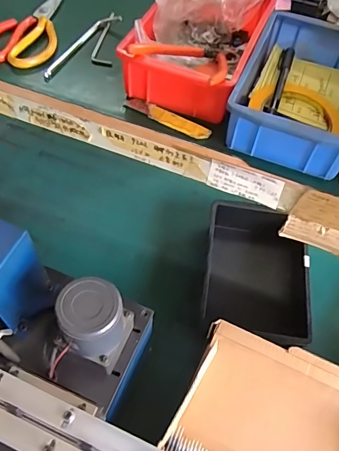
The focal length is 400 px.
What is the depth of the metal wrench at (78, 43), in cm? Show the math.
Edges: (47, 81), (118, 15)
True size across the line of sight ≈ 12.1 cm
Size in the image = √((118 - 47)² + (81 - 15)²) = 97 px
Depth = focal length · true size / size in the image = 400 · 12.1 / 97 = 49.9 cm
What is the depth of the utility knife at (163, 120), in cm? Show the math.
Edges: (125, 100), (209, 137)
True size across the line of sight ≈ 10.2 cm
Size in the image = √((209 - 125)² + (137 - 100)²) = 92 px
Depth = focal length · true size / size in the image = 400 · 10.2 / 92 = 44.3 cm
